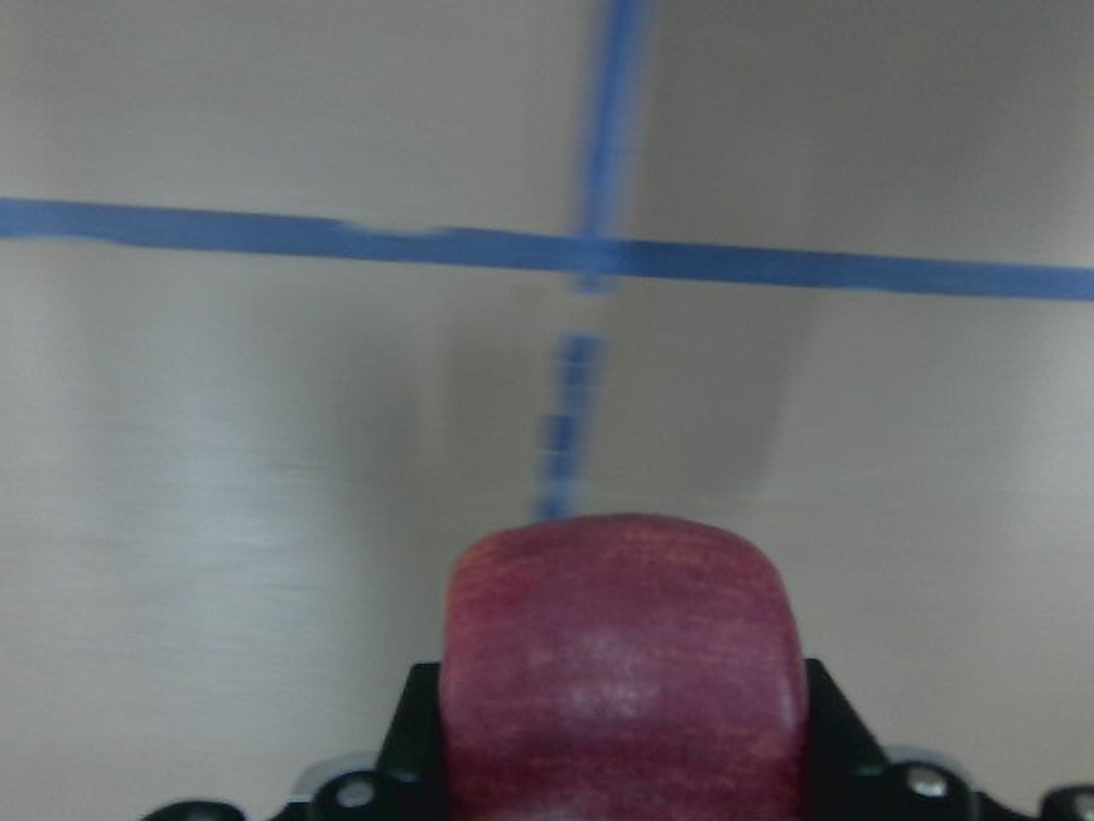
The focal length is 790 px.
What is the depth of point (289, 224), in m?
0.201
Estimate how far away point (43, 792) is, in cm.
25.5
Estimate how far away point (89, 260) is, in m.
0.200
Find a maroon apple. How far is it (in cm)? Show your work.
Position in the image: (624, 674)
Endpoints: (443, 667), (802, 667)
Size in the image = 802 - 443 = 359 px
Actual size ~ 6.3 cm
Distance = focal length * actual size / size in the image = 790 * 6.3 / 359 = 13.9 cm
